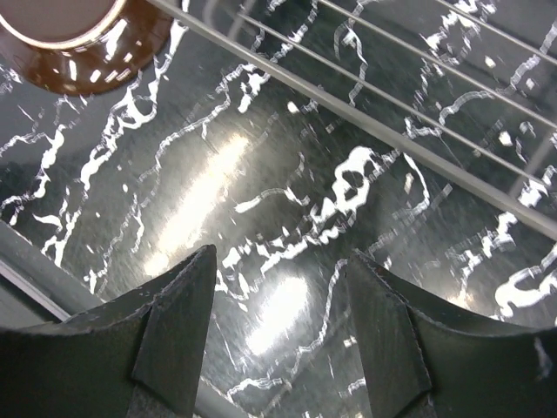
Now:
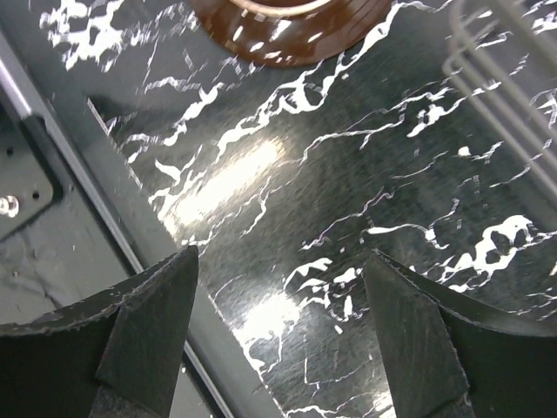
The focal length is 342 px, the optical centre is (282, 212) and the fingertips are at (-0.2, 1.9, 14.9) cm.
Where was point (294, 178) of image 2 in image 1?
[156, 186]
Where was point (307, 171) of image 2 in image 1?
[165, 176]
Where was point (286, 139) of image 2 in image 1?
[137, 154]
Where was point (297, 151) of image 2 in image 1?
[150, 161]
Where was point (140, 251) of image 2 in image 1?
[61, 299]
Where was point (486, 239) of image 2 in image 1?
[338, 180]
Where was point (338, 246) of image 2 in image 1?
[215, 234]
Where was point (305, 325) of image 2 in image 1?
[214, 314]
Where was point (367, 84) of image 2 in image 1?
[187, 78]
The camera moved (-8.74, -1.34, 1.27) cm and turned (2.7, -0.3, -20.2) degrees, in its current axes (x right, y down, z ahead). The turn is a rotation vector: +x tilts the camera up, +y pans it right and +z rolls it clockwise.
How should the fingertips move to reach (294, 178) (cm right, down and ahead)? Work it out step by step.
Same point in image 1: (156, 186)
Lens distortion: small
Without the rotation = (156, 186) rotated by (-2.7, 0.3, 20.2) degrees = (172, 161)
Disparity in x = 172 - 294 = -122 px
Pixels from centre = 172 - 282 = -110 px
Depth = (focal length * move right - pixels from centre * move ahead) / disparity = (342 * (-8.74) - (-110) * 1.27) / (-122) = (-2989.08 - (-139.7)) / (-122) = -2849.38 / (-122) = 23.4 cm
Right of the camera = (x - centre x) * depth / focal length = (294 - 282) * 23.4 / 342 = 0.8 cm
Down from the camera = (y - centre y) * depth / focal length = (178 - 212) * 23.4 / 342 = -2.3 cm
From the fingertips = (right, down, depth) - fingertips = (0.8, -2.3, 23.4) - (-0.2, 1.9, 14.9) = (1.0, -4.2, 8.5) cm
Between the fingers? no
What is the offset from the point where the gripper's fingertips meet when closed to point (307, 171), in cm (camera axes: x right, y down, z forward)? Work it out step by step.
Same point in image 1: (165, 176)
Lens distortion: small
Without the rotation = (165, 176) rotated by (-2.7, 0.3, 20.2) degrees = (184, 154)
Disparity in x = 184 - 307 = -123 px
Pixels from centre = 184 - 282 = -98 px
Depth = (focal length * move right - pixels from centre * move ahead) / disparity = (342 * (-8.74) - (-98) * 1.27) / (-123) = (-2989.08 - (-124.46)) / (-123) = -2864.62 / (-123) = 23.3 cm
Right of the camera = (x - centre x) * depth / focal length = (307 - 282) * 23.3 / 342 = 1.7 cm
Down from the camera = (y - centre y) * depth / focal length = (171 - 212) * 23.3 / 342 = -2.8 cm
From the fingertips = (right, down, depth) - fingertips = (1.7, -2.8, 23.3) - (-0.2, 1.9, 14.9) = (1.9, -4.7, 8.4) cm
Between the fingers? no
